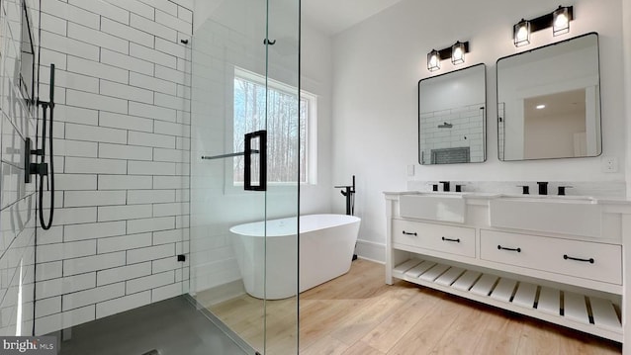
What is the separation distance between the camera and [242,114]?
153 cm

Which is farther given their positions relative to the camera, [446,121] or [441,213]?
[446,121]

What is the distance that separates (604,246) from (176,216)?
2826 millimetres

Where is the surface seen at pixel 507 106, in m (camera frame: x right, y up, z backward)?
(1.69, 0.63, -2.23)

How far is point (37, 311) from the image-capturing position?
4.77ft

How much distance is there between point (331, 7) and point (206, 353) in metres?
3.52

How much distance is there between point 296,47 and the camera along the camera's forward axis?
1.31 metres

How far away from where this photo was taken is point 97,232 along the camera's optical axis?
65.4 inches

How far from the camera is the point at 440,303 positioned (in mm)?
2015

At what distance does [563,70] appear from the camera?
199cm

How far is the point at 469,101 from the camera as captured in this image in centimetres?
245

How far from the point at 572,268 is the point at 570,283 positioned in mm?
93

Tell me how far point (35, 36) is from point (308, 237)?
207cm

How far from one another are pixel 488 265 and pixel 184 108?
263 centimetres

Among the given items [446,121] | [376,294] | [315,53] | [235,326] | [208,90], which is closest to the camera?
[235,326]

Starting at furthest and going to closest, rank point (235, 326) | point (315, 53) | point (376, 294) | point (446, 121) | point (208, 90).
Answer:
1. point (315, 53)
2. point (446, 121)
3. point (376, 294)
4. point (208, 90)
5. point (235, 326)

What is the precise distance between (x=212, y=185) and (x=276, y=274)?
30.9 inches

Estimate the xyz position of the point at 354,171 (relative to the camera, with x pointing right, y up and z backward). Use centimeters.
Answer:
(52, 8, -335)

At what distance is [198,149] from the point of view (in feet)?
6.25

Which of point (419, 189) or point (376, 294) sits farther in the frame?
point (419, 189)

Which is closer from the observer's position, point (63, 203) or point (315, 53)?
point (63, 203)

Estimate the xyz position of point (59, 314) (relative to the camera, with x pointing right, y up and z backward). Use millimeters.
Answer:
(-1542, -829, -1534)

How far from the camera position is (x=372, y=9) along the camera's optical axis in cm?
307
